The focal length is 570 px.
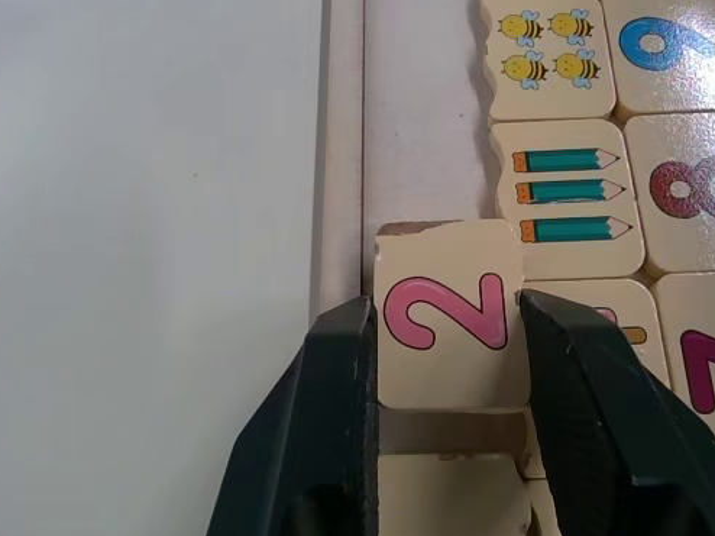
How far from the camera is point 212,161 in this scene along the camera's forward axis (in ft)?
0.429

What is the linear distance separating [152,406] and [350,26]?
9.7 centimetres

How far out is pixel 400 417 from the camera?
10.3 centimetres

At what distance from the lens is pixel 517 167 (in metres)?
0.116

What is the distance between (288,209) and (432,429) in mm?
55

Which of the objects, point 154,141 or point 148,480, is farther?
point 154,141

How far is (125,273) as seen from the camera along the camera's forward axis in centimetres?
12.4

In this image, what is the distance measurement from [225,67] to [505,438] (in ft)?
0.347

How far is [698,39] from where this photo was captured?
0.122m

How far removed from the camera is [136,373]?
116 mm

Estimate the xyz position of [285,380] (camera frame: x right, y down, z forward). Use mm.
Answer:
(-9, 15, 78)

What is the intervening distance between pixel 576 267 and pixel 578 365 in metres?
0.040

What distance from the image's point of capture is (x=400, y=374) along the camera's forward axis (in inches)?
3.63

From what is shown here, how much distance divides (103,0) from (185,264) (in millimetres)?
81

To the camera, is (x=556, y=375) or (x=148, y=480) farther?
(x=148, y=480)

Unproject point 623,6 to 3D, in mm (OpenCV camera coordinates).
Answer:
(62, -61, 127)

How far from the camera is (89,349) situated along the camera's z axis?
0.119 m

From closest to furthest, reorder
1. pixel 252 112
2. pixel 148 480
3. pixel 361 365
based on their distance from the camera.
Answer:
pixel 361 365 → pixel 148 480 → pixel 252 112

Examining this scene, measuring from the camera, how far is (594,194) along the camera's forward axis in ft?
0.368

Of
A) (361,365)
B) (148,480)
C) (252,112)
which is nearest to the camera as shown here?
(361,365)

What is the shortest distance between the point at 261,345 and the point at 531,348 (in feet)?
0.173

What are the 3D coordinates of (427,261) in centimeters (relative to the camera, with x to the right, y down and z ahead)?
(1.2, -0.1, 9.9)

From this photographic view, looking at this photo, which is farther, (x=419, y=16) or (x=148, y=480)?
(x=419, y=16)
